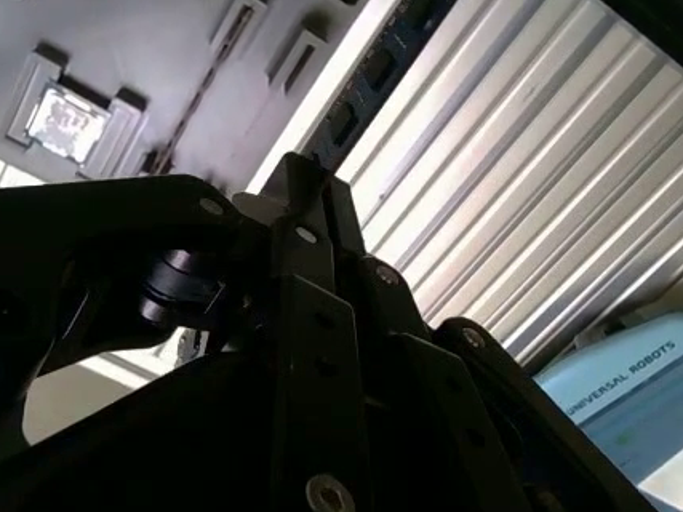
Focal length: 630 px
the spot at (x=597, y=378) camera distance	0.421 meters
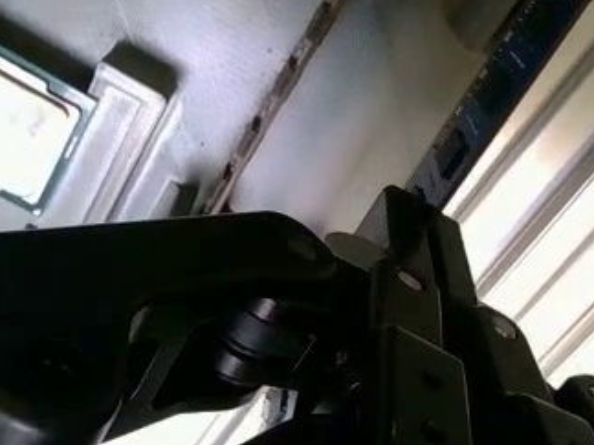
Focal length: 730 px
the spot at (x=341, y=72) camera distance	0.184 meters
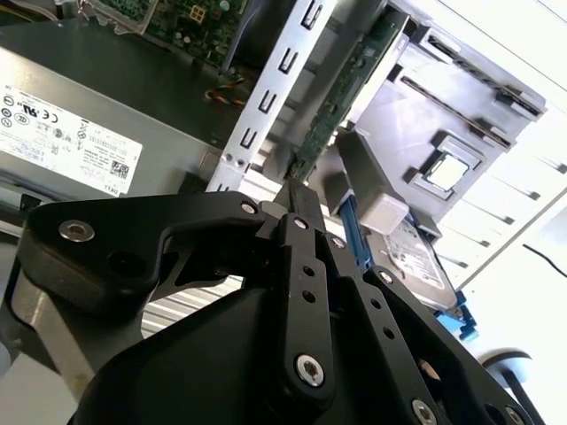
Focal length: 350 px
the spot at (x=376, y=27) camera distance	0.280 meters
